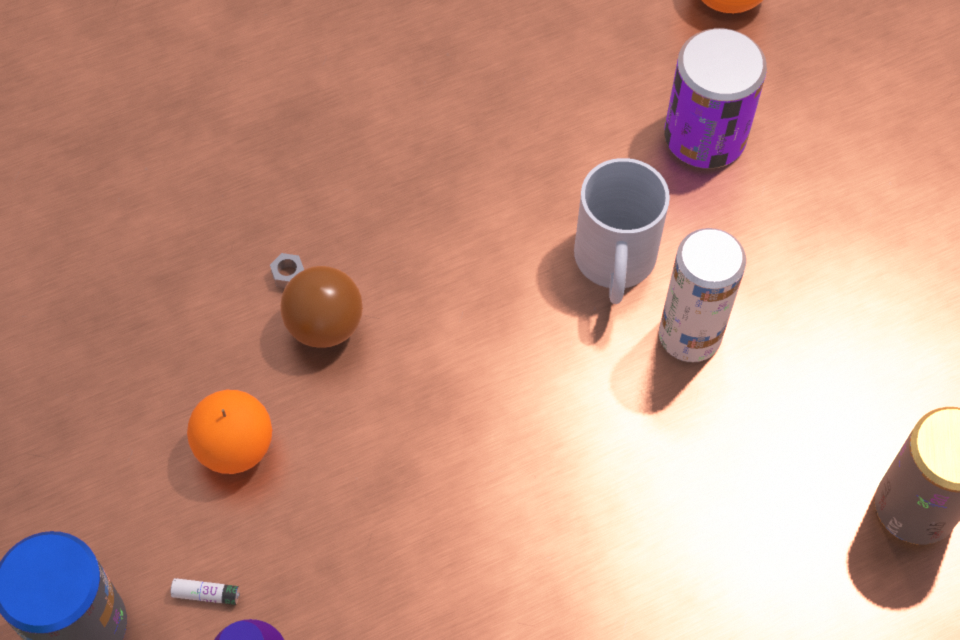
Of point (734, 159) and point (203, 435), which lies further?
point (734, 159)

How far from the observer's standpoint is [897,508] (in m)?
1.205

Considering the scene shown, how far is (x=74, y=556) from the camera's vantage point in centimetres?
111.4

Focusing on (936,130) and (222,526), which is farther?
(936,130)

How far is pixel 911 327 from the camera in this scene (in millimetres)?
1328

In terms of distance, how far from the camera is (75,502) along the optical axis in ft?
4.099

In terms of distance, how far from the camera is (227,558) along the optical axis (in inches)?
48.39

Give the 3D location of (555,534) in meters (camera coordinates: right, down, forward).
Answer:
(0.059, 0.167, 1.241)

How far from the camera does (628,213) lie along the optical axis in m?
1.361

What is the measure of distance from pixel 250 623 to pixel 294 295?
0.296m

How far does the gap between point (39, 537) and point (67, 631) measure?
7.0 centimetres

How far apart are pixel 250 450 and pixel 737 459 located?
1.266ft

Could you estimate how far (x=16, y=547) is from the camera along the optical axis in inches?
43.95

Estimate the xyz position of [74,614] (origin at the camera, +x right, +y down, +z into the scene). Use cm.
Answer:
(-28.0, 20.3, 109.5)

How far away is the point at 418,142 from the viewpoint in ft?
4.624

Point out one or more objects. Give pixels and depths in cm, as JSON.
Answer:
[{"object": "mug", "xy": [622, 207], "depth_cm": 135.6}, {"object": "can", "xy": [59, 591], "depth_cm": 110.2}]

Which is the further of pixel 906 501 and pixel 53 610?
pixel 906 501

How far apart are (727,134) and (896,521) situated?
356 millimetres
